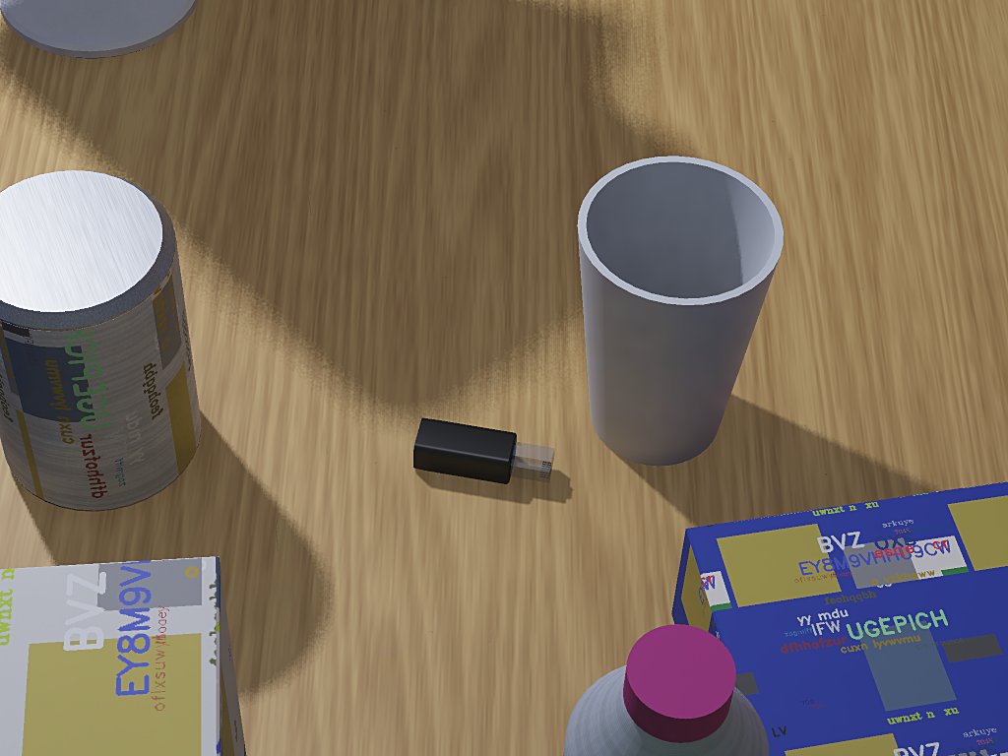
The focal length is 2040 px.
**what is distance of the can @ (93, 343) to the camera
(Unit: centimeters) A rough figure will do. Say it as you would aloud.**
sixty-eight centimetres

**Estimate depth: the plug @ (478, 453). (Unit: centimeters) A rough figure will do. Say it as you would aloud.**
seventy-six centimetres

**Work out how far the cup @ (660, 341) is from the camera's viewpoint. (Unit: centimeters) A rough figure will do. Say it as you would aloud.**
seventy-one centimetres

